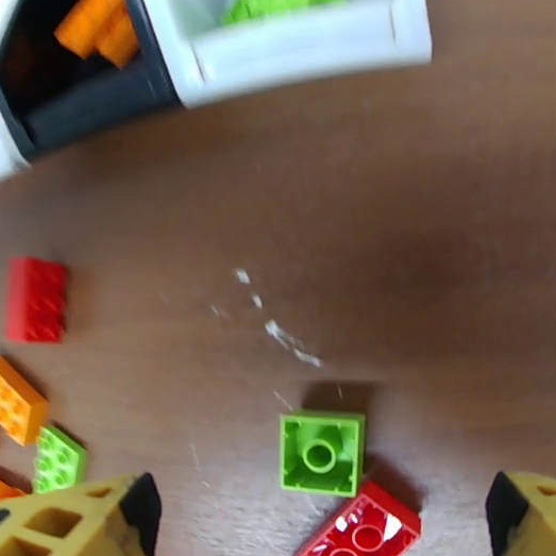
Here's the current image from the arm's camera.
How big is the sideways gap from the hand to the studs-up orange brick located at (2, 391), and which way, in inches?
left by 8.4 in

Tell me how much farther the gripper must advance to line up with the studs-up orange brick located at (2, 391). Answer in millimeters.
101 mm

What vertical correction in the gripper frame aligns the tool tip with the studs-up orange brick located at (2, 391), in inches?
down by 3.0 in

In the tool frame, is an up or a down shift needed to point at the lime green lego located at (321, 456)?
down

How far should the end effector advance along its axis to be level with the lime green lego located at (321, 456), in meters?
0.064 m

